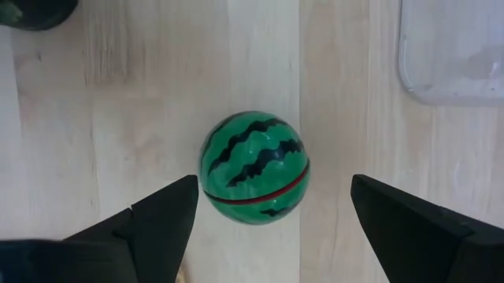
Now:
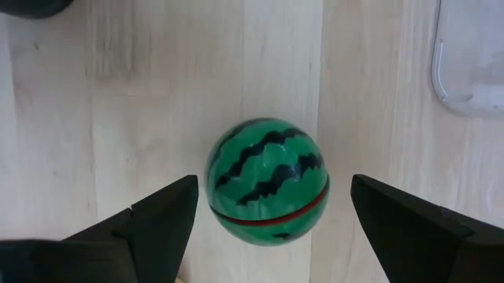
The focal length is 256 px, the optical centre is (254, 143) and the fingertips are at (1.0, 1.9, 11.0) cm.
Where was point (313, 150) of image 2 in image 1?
[293, 136]
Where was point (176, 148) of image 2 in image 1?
[171, 145]
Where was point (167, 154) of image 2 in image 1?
[162, 151]
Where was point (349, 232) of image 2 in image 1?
[333, 215]
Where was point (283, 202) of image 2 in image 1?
[269, 181]
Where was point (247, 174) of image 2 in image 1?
[235, 159]
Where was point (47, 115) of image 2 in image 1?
[49, 118]
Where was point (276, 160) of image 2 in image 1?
[260, 145]
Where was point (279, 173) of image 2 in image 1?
[263, 156]
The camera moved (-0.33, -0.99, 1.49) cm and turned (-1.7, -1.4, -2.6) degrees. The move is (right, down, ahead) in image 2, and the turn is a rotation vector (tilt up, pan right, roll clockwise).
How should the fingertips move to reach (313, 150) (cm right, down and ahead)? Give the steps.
Match in image 1: (293, 136)
Lens distortion: small
Without the rotation = (293, 136) rotated by (1.7, 1.4, 2.6) degrees = (300, 130)
Shift in y = 130 - 150 = -20 px
Pixels from centre = 130 - 143 = -13 px
Depth = (focal length · move down - pixels from centre · move ahead) / shift = (256 · (-0.99) - (-13) · 1.49) / (-20) = (-253.44 - (-19.37)) / (-20) = -234.07 / (-20) = 11.7 cm
Right of the camera = (x - centre x) · depth / focal length = (313 - 254) · 11.7 / 256 = 2.7 cm
Down from the camera = (y - centre y) · depth / focal length = (150 - 143) · 11.7 / 256 = 0.3 cm
Offset = (right, down, depth) - fingertips = (2.7, 0.3, 11.7) - (1.0, 1.9, 11.0) = (1.7, -1.6, 0.7) cm
Would the fingertips close on that exact spot? maybe
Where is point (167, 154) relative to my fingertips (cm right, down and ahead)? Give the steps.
Match in image 1: (162, 151)
Lens distortion: small
Without the rotation = (162, 151) rotated by (1.7, 1.4, 2.6) degrees = (169, 139)
Shift in y = 139 - 154 = -15 px
Pixels from centre = 139 - 143 = -4 px
Depth = (focal length · move down - pixels from centre · move ahead) / shift = (256 · (-0.99) - (-4) · 1.49) / (-15) = (-253.44 - (-5.96)) / (-15) = -247.48 / (-15) = 16.5 cm
Right of the camera = (x - centre x) · depth / focal length = (167 - 254) · 16.5 / 256 = -5.6 cm
Down from the camera = (y - centre y) · depth / focal length = (154 - 143) · 16.5 / 256 = 0.7 cm
Offset = (right, down, depth) - fingertips = (-5.6, 0.7, 16.5) - (1.0, 1.9, 11.0) = (-6.6, -1.2, 5.5) cm
Would the fingertips close on that exact spot? no
